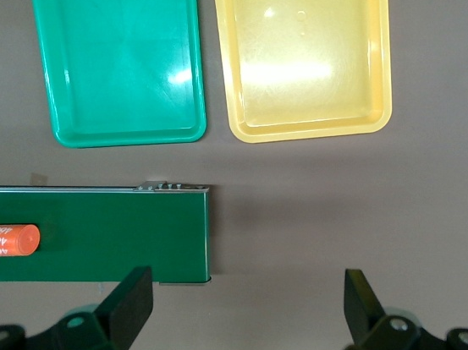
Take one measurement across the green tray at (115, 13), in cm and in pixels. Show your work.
Real size ≈ 25.0 cm
Edge pixels: (41, 52), (198, 40)
Size in the image = √((198 − 41)² + (52 − 40)²) = 157 px
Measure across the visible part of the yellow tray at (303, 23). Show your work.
Real size ≈ 26.4 cm
Edge pixels: (221, 48), (388, 42)
Size in the image = √((388 − 221)² + (48 − 42)²) = 167 px
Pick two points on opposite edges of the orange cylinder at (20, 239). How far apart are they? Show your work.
Real size ≈ 4.6 cm
Edge pixels: (20, 224), (20, 255)
Size in the image = 255 − 224 = 31 px
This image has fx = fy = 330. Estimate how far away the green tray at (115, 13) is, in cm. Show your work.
Distance from the camera = focal length × real size / size in the image = 330 × 25.0 / 157 = 52.5 cm
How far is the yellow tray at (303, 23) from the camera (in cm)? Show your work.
Distance from the camera = focal length × real size / size in the image = 330 × 26.4 / 167 = 52.2 cm
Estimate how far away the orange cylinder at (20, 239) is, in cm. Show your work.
Distance from the camera = focal length × real size / size in the image = 330 × 4.6 / 31 = 49.0 cm
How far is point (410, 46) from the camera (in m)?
0.538
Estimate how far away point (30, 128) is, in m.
0.555
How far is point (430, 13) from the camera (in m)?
0.530
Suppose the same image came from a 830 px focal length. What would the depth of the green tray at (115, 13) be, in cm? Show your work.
Distance from the camera = focal length × real size / size in the image = 830 × 25.0 / 157 = 132.2 cm
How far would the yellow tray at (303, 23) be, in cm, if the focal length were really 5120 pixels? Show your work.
Distance from the camera = focal length × real size / size in the image = 5120 × 26.4 / 167 = 809.4 cm
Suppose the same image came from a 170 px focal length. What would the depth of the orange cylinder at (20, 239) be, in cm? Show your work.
Distance from the camera = focal length × real size / size in the image = 170 × 4.6 / 31 = 25.2 cm
